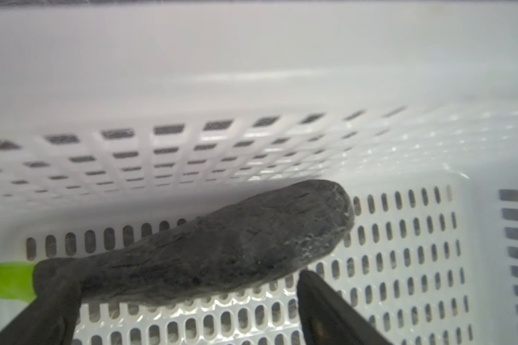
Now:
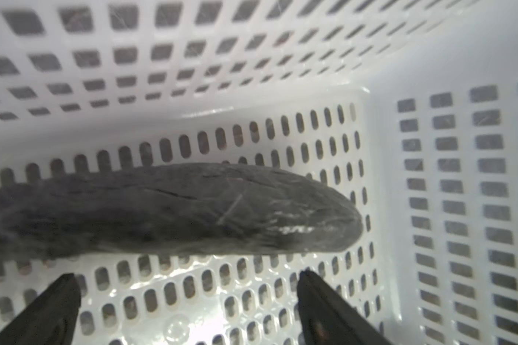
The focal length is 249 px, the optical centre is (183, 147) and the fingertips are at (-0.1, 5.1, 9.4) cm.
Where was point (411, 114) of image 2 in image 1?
[515, 204]
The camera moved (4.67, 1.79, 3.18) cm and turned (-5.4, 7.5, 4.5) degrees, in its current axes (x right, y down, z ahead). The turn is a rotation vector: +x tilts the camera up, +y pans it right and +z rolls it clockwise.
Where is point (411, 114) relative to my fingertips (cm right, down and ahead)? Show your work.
In image 1: (515, 204)
Lens distortion: small, but non-square pixels can throw off triangulation
Depth by eye ≈ 13.5 cm
Right of the camera ≈ 12.4 cm
Down from the camera ≈ -1.6 cm
From the fingertips = (right, down, depth) − fingertips = (12.4, -1.6, 13.5) − (-0.1, 5.1, 9.4) = (12.5, -6.7, 4.1) cm
Would closing now pinch that exact spot? no
